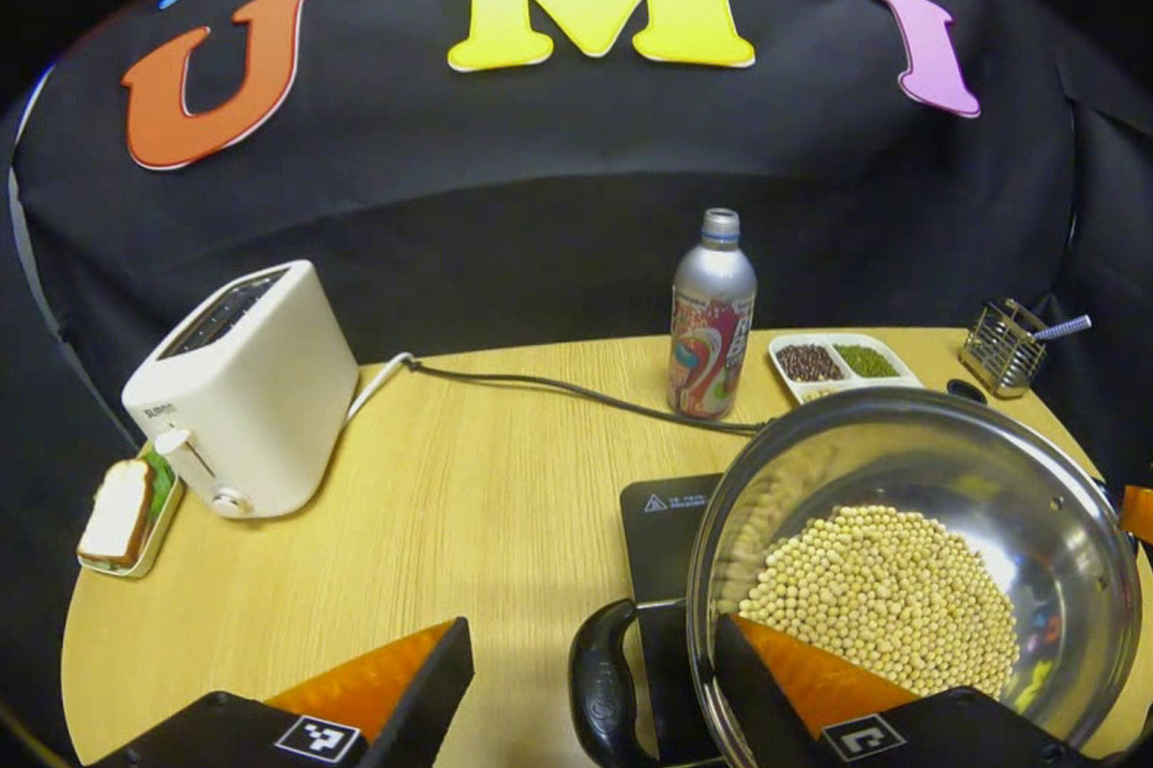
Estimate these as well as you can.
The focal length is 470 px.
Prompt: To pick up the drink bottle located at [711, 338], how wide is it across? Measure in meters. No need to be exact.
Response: About 0.06 meters, judging by the image.

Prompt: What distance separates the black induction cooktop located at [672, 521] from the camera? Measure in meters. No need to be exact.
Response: Roughly 0.25 meters from the viewpoint.

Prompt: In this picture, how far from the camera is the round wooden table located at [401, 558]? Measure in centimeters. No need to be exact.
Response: I'd say 30 centimeters.

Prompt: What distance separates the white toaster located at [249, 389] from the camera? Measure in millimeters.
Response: Roughly 254 millimeters.

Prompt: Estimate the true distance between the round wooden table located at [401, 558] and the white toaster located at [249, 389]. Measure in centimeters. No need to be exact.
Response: I'd say 17 centimeters.

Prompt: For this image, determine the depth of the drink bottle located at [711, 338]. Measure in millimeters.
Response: Maybe 319 millimeters.

